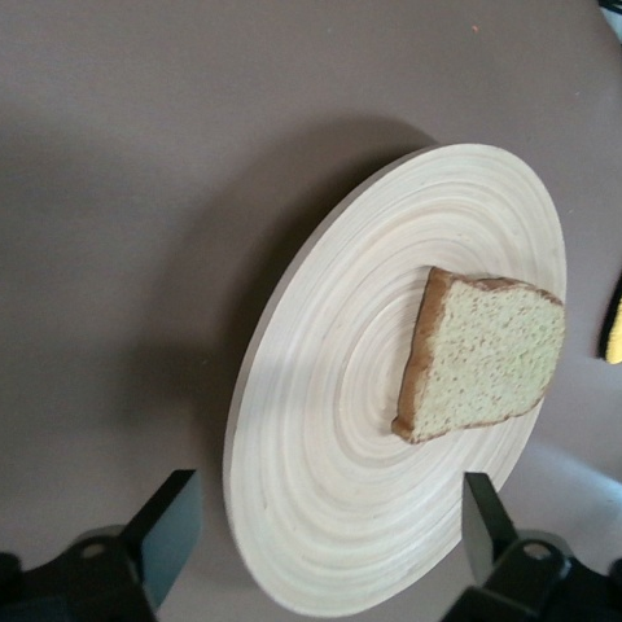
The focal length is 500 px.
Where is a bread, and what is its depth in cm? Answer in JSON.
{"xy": [489, 337], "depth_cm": 34.7}
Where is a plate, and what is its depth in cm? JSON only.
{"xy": [345, 511], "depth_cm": 31.8}
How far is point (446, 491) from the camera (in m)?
0.390
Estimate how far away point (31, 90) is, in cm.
16.5
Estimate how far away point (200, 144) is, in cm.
20.9
